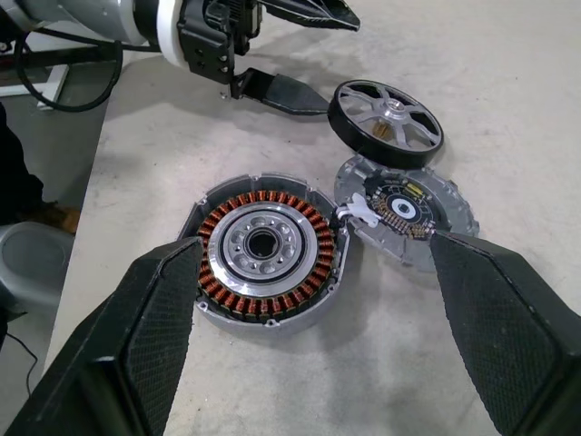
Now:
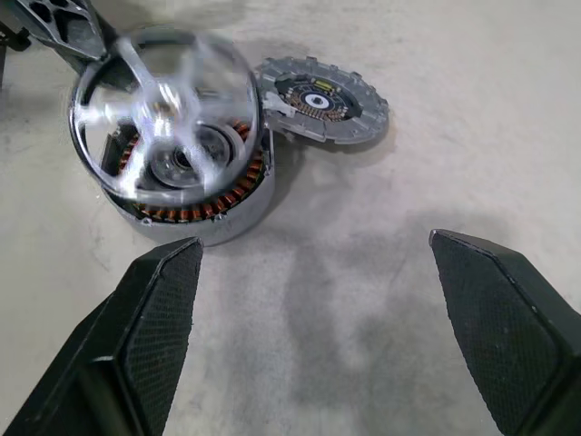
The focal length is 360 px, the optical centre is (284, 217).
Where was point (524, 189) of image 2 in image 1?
out of view
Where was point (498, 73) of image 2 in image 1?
out of view
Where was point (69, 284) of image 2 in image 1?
hidden
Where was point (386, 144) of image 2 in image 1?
hidden
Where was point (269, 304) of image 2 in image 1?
[325, 420]
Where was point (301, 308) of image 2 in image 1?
[359, 430]
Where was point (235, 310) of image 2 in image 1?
[290, 419]
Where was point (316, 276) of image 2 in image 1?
[377, 396]
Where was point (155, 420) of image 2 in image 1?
on the gripper
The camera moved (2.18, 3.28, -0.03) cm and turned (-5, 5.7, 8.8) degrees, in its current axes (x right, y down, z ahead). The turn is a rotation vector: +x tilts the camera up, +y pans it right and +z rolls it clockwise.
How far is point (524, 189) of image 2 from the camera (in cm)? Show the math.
Same point in image 1: out of view, so can't triangulate
Estimated depth ≈ 20.2 cm
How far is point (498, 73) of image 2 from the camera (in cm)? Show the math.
Same point in image 1: out of view, so can't triangulate
Estimated depth ≈ 25.1 cm
